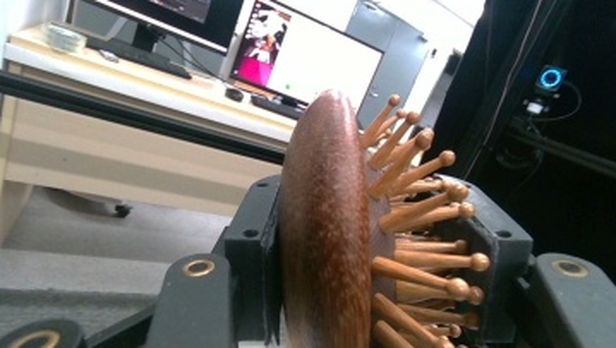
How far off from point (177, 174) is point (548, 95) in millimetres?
1304

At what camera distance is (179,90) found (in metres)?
1.201

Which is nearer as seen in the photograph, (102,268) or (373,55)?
(102,268)

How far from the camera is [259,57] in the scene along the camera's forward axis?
1.573m

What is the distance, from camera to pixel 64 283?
125.1 cm

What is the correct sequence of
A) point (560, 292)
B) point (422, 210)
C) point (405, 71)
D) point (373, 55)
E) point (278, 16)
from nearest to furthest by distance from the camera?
point (560, 292), point (422, 210), point (278, 16), point (373, 55), point (405, 71)

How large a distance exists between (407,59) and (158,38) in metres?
3.916

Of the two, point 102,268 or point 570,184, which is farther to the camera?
point 102,268

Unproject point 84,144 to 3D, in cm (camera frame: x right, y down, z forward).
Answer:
(-68.3, -8.9, 116.6)

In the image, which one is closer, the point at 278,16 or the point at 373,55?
the point at 278,16

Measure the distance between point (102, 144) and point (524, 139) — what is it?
54.62 inches

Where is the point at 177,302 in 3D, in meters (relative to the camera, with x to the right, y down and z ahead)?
(-0.022, 0.022, 0.063)

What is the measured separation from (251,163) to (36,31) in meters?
0.752

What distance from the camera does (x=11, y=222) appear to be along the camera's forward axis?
4.440 feet

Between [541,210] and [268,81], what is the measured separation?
116.4 centimetres

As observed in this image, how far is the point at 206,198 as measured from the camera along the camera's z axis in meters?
1.386

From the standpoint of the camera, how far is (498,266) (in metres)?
0.077

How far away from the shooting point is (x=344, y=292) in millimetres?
68

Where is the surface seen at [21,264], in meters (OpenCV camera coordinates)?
(-0.951, 0.303, 1.260)

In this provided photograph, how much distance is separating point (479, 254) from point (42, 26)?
1.598m

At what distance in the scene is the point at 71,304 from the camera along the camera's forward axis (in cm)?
118.8

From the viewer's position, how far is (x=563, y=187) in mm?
1176

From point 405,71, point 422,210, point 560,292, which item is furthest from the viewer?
point 405,71
